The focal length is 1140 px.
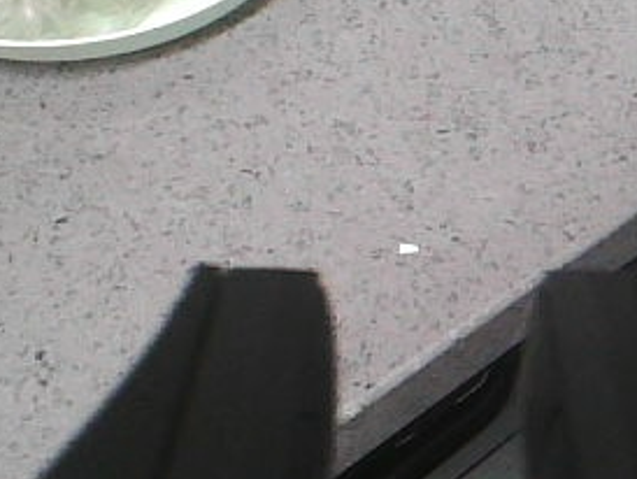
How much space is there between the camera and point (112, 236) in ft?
1.128

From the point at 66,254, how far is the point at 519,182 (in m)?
0.135

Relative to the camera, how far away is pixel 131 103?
1.206ft

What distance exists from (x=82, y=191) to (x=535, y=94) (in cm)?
14.4

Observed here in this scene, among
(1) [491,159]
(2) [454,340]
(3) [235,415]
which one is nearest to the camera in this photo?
(3) [235,415]

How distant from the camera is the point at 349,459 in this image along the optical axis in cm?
32.9

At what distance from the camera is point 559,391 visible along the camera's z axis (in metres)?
0.098

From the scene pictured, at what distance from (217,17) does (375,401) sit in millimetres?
138

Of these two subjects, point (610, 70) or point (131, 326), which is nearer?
point (131, 326)

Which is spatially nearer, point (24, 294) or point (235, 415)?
point (235, 415)

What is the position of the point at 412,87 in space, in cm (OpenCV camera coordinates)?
(3.0, -4.9, 36.5)

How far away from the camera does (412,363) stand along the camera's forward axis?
0.318 m

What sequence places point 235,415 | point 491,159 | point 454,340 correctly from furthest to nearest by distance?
point 491,159 > point 454,340 > point 235,415

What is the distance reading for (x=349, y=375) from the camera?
31.7 cm

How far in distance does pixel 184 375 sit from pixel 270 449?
1.2 cm

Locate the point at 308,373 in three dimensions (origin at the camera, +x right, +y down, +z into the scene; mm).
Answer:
(-1, 11, 98)

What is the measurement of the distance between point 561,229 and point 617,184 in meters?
0.024

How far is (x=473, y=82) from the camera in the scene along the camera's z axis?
364 mm

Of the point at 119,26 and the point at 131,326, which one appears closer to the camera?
the point at 131,326

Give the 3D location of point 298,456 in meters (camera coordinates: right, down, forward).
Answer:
(-0.001, 0.016, 0.089)

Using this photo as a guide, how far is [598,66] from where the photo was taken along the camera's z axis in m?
0.365

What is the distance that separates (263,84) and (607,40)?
116 millimetres

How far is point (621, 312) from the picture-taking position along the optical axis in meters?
0.107
